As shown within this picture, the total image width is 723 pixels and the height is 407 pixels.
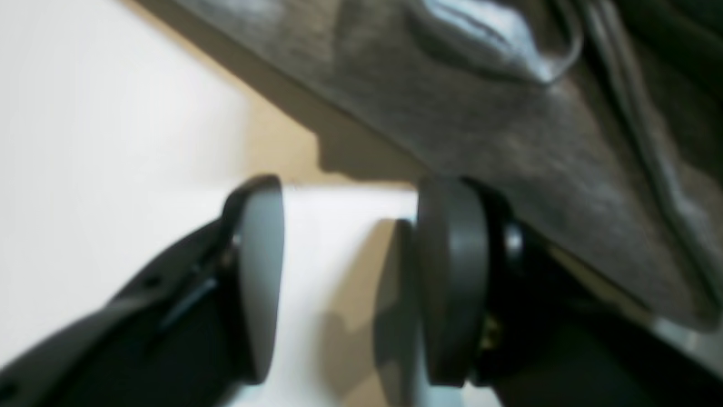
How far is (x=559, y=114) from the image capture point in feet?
0.384

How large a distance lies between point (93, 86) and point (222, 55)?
0.033m

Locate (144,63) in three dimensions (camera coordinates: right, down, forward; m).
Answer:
(-0.055, -0.036, 0.128)

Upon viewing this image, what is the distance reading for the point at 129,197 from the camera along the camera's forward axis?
0.123 metres

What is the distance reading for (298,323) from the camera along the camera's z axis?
4.98 inches

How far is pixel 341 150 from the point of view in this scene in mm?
133

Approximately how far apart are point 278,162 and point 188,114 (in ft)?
0.085

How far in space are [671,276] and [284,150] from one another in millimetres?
102

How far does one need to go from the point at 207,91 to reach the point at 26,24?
0.046m

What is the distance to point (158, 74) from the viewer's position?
0.421 ft

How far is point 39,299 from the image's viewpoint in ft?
0.380

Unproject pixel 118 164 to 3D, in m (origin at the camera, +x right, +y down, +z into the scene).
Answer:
(-0.061, -0.009, 0.124)

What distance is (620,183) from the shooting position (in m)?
0.119

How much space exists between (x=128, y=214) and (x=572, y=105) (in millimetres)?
111

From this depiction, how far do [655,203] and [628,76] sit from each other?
31 millimetres

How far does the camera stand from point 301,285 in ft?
0.419

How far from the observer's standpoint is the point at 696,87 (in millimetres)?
128

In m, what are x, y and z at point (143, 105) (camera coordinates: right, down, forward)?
(-0.055, -0.025, 0.127)
